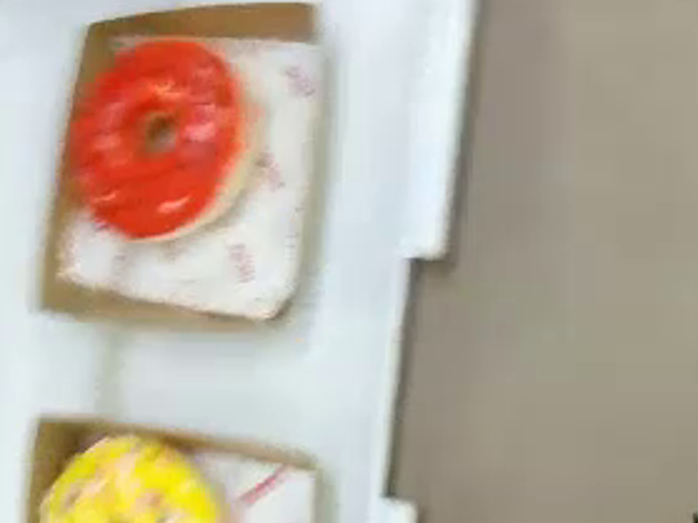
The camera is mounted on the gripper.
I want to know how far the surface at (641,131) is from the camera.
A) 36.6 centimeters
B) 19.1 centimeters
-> A)
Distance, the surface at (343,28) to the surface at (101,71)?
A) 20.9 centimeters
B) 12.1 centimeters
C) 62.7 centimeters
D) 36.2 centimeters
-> B)
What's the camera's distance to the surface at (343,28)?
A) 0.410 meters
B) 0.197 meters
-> A)
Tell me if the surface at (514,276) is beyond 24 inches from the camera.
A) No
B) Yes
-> A)
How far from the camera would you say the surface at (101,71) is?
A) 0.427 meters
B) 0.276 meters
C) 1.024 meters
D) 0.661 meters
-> A)
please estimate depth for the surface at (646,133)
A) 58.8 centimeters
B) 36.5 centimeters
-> B)
